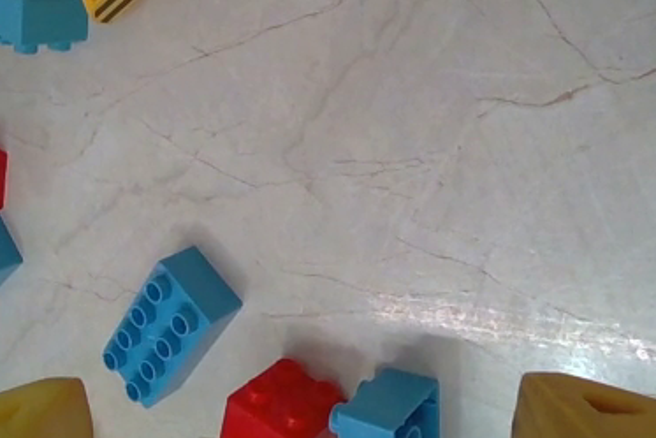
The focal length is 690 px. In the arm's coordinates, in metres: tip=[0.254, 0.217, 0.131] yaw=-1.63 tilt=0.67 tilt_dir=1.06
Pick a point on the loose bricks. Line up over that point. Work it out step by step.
Loose bricks: pixel (173, 322)
Spot straight below the gripper: (551, 214)
Gap right in the picture ≈ -0.128 m
Gap up in the picture ≈ -0.057 m
Picture right, in the arm's axes = (cos(yaw), sin(yaw)) = (cos(-1.63), sin(-1.63)) = (-0.059, -0.998)
Picture up, in the arm's axes = (-sin(yaw), cos(yaw)) = (0.998, -0.059)
Move = gap right × picture right + gap up × picture up = -0.128 × (-0.059, -0.998) + (-0.057) × (0.998, -0.059) = (-0.049, 0.131) m
Goal = tip + move = (0.254, 0.217) + (-0.049, 0.131) = (0.205, 0.348) m
Distance to move = √((-0.049)² + 0.131²) = 0.140 m
Lined up before the move (within 0.02 m)? 0.140 ≥ 0.02, so no
